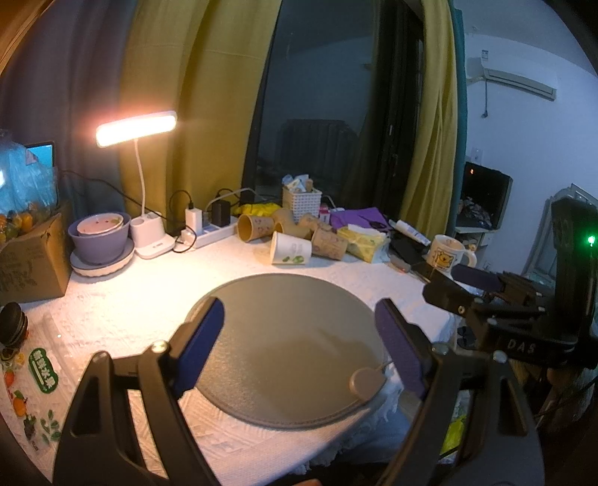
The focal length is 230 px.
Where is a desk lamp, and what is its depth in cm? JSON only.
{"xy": [152, 242], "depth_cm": 47.4}
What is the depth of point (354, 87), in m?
0.93
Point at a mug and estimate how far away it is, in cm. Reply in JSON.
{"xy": [447, 252], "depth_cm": 49.5}
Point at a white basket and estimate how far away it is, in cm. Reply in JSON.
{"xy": [302, 203], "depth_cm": 66.4}
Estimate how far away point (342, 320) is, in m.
0.35
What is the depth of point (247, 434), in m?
0.17
